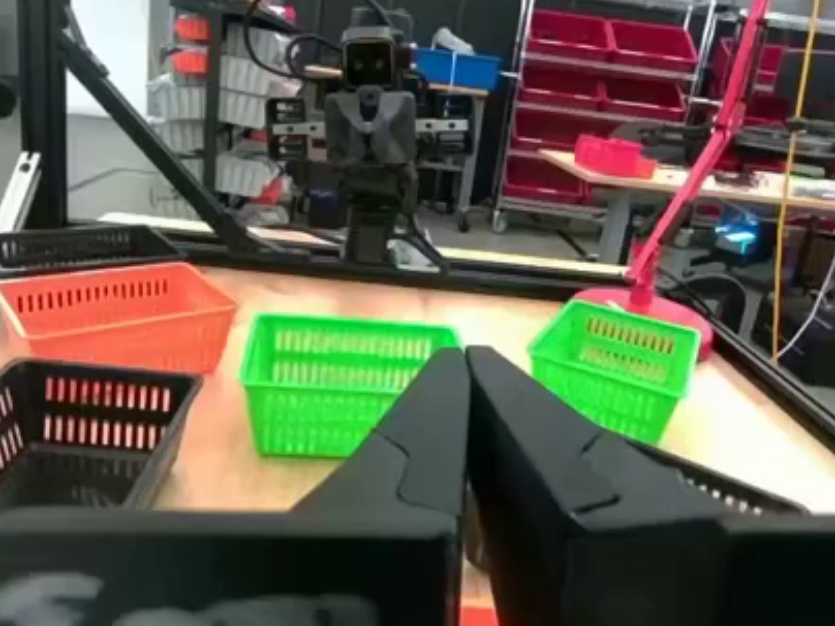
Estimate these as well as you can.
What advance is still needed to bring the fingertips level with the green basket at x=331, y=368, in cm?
33.9 centimetres.
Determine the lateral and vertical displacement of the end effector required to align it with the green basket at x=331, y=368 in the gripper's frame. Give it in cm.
5.6 centimetres left / 19.3 centimetres down.
